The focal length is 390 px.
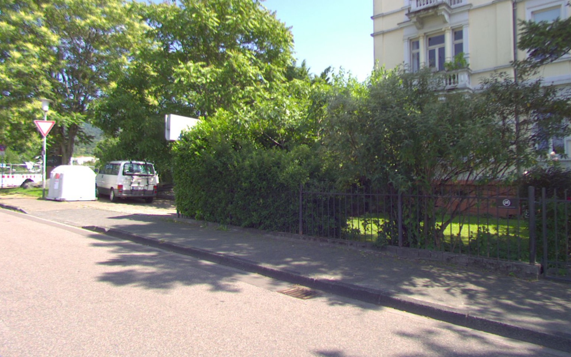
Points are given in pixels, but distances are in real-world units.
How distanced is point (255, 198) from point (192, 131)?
2.87 m

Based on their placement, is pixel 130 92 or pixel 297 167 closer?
pixel 297 167

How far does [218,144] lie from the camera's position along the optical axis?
10120mm

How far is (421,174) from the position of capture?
709 centimetres

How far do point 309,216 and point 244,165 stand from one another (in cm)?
210

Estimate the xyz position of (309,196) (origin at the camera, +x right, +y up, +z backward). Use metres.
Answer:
(0.52, -0.38, -8.39)

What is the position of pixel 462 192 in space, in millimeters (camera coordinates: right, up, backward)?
(2804, -210, -6138)

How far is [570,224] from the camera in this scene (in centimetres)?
725

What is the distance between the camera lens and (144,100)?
2007 cm

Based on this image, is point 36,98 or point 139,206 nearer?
point 139,206

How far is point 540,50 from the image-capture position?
620 centimetres

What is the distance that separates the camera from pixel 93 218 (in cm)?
1273

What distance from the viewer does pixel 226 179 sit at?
995cm

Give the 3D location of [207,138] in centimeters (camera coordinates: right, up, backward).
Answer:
(-208, 106, -1064)

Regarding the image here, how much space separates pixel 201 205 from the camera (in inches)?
415

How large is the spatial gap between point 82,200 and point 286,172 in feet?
41.0

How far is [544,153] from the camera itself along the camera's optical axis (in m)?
5.53

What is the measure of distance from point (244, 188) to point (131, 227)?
3.38 meters

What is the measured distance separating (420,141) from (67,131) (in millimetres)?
25001

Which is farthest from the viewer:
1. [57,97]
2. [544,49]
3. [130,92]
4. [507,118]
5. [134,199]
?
[57,97]

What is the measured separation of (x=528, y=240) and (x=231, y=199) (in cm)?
791

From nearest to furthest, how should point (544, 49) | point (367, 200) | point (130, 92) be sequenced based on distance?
point (544, 49)
point (367, 200)
point (130, 92)

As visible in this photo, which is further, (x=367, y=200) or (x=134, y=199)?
(x=134, y=199)
